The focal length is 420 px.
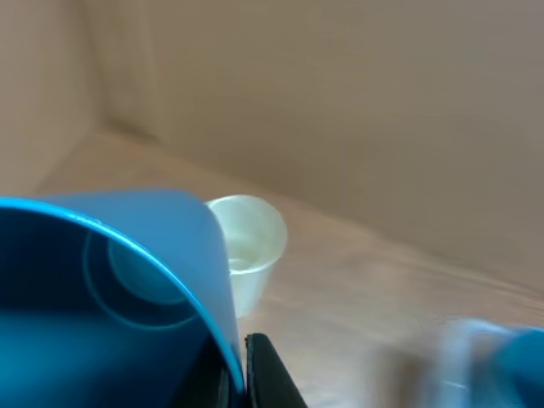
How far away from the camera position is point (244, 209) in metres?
0.46

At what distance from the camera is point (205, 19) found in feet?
1.54

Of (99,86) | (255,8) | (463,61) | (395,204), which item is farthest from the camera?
(99,86)

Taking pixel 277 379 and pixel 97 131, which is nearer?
pixel 277 379

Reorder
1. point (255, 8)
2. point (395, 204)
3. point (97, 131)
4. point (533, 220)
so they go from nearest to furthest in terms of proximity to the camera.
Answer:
point (255, 8), point (533, 220), point (395, 204), point (97, 131)

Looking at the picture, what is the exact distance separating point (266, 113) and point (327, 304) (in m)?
0.27

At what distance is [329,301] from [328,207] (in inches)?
5.75

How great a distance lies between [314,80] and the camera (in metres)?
0.48

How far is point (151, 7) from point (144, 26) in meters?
0.03

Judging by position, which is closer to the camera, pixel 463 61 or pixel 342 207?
pixel 463 61

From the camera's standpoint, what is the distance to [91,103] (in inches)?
26.06

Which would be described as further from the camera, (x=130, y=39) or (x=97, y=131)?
(x=97, y=131)

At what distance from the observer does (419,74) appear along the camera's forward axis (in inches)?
16.81

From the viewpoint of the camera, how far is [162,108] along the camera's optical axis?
61.8cm

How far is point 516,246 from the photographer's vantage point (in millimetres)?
567

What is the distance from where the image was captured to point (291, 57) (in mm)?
466

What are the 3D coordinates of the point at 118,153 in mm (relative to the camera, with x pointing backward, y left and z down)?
(-686, 259, -85)

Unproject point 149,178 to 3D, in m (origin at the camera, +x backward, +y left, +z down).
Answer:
(-0.666, 0.199, -0.042)

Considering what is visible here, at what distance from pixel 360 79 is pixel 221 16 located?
6.58 inches

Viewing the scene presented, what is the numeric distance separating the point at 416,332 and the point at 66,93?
0.60m

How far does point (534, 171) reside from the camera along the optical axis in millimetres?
468

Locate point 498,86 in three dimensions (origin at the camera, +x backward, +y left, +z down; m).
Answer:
(-0.408, -0.213, -0.111)
